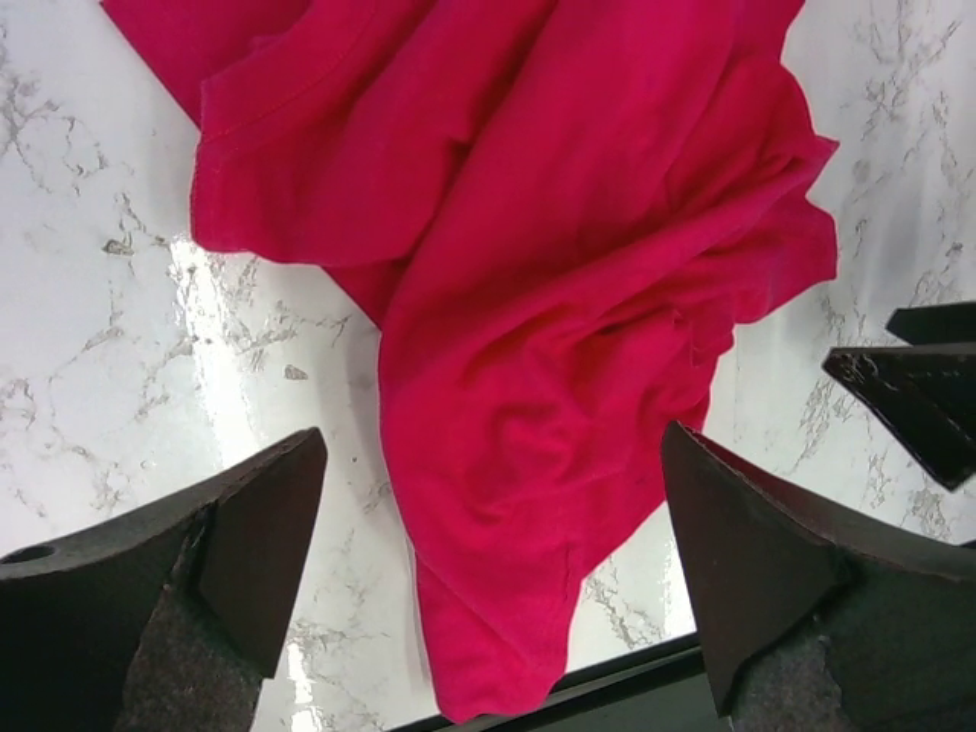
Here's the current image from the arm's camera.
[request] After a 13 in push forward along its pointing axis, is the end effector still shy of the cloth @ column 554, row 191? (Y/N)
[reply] N
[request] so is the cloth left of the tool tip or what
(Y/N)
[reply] N
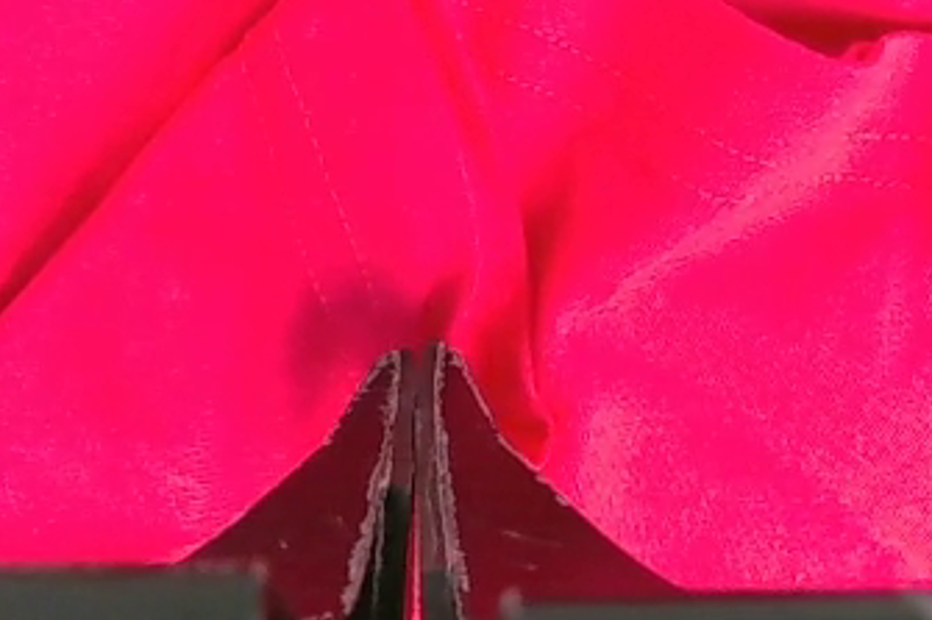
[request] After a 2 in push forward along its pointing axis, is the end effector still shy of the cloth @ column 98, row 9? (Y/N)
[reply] N
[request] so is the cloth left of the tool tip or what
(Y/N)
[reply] Y
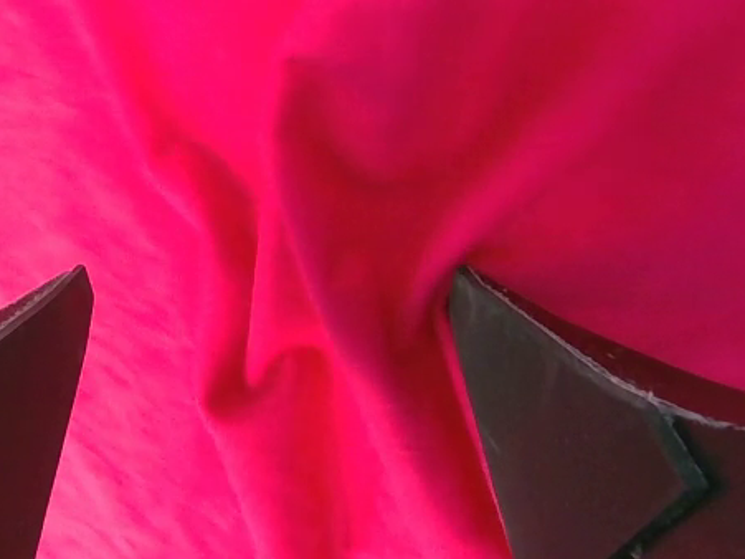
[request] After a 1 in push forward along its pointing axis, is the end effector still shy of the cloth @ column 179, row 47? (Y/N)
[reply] Y
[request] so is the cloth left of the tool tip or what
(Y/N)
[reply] Y
